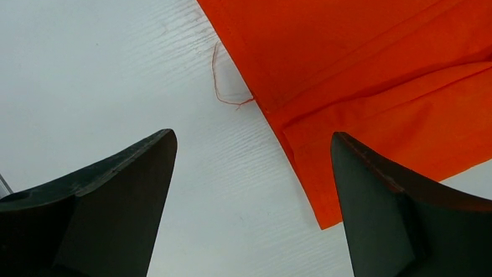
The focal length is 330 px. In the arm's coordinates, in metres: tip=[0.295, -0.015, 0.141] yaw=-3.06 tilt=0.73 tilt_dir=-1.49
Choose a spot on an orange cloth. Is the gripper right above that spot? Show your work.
Orange cloth: pixel (375, 19)
Going straight down, the gripper lands at: (258, 98)
Offset right in the picture ≈ 0.092 m
Offset up in the picture ≈ 0.064 m
Picture right, in the arm's axes = (cos(yaw), sin(yaw)) = (cos(-3.06), sin(-3.06)) = (-0.997, -0.082)
Picture up, in the arm's axes = (-sin(yaw), cos(yaw)) = (0.082, -0.997)
Move = offset right × picture right + offset up × picture up = 0.092 × (-0.997, -0.082) + 0.064 × (0.082, -0.997) = (-0.086, -0.071) m
New position = tip + move = (0.295, -0.015) + (-0.086, -0.071) = (0.209, -0.086) m
Length of the move = √((-0.086)² + (-0.071)²) = 0.112 m
Lined up (within 0.02 m)? 0.112 ≥ 0.02, so no
